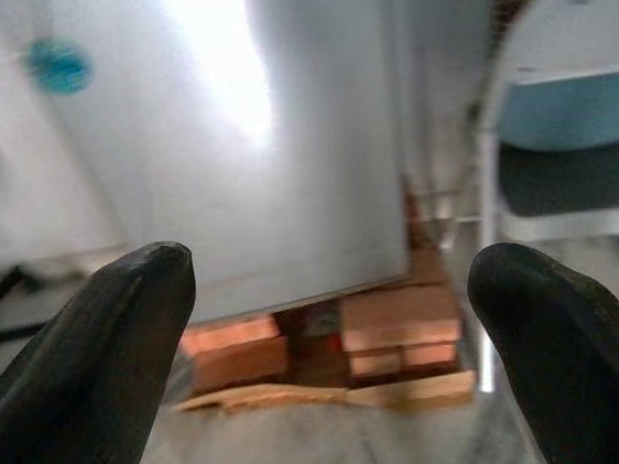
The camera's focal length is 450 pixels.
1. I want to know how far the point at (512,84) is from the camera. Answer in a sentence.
It's 56.4 cm away.
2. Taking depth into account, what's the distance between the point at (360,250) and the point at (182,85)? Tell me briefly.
About 39.7 cm.
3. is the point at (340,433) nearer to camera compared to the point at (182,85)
No.
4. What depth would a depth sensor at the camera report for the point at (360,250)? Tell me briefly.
Depth: 78.7 cm.
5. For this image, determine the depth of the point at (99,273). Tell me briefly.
7.7 cm.
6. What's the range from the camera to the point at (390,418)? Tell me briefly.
Depth: 84.2 cm.
